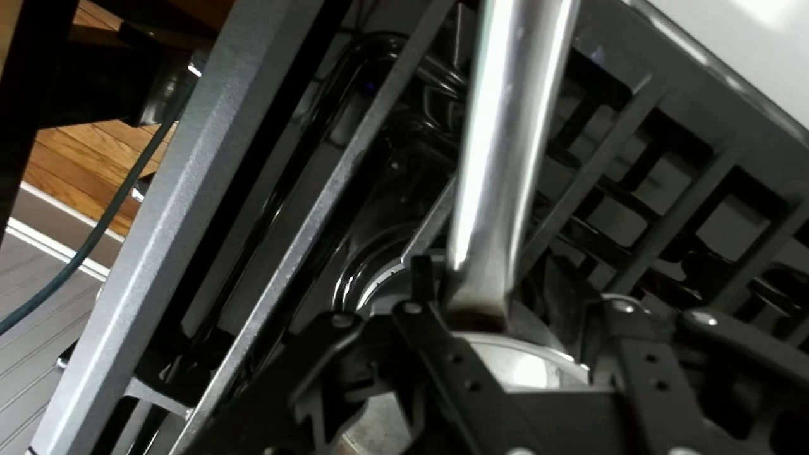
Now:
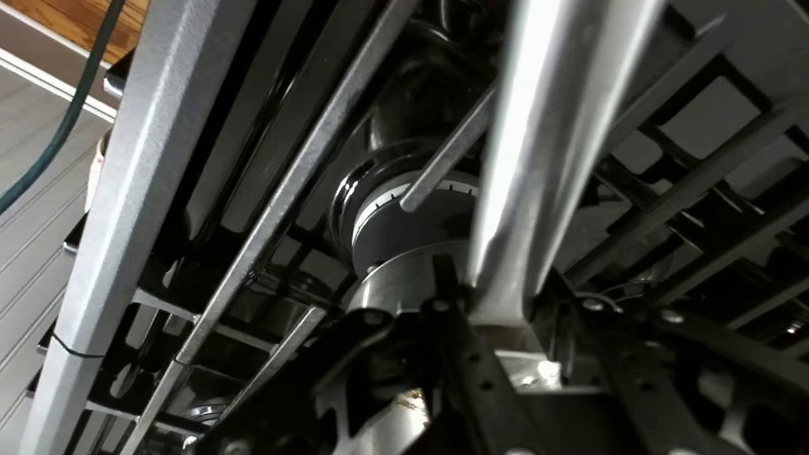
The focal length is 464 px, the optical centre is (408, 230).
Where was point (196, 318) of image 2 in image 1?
[190, 412]
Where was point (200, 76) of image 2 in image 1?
[226, 148]
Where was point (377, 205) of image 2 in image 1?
[377, 282]
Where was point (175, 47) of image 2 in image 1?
[209, 123]
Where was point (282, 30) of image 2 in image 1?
[297, 121]
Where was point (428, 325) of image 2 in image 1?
on the gripper
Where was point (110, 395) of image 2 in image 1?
out of view
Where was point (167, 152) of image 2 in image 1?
[187, 220]
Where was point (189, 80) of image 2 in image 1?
[217, 152]
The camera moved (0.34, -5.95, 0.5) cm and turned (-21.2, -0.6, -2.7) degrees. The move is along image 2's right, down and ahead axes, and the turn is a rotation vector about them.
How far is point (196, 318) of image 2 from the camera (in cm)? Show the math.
Match in image 1: (190, 412)
Lens distortion: small
Without the rotation = (190, 412) rotated by (21.2, 0.6, 2.7) degrees = (206, 222)
Parallax in y = 222 − 318 = -96 px
Pixels from centre = 222 − 230 = -8 px
Depth = (focal length × move down − pixels from centre × move ahead) ÷ parallax = (464 × (-5.95) − (-8) × 0.5) ÷ (-96) = (-2760.8 − (-4)) ÷ (-96) = -2756.8 ÷ (-96) = 28.7 cm
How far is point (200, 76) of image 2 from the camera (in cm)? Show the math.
Match in image 1: (226, 148)
Lens distortion: small
Without the rotation = (226, 148) rotated by (21.2, 0.6, 2.7) degrees = (213, -61)
Parallax in y = -61 − 76 = -137 px
Pixels from centre = -61 − 230 = -291 px
Depth = (focal length × move down − pixels from centre × move ahead) ÷ parallax = (464 × (-5.95) − (-291) × 0.5) ÷ (-137) = (-2760.8 − (-145.5)) ÷ (-137) = -2615.3 ÷ (-137) = 19.1 cm
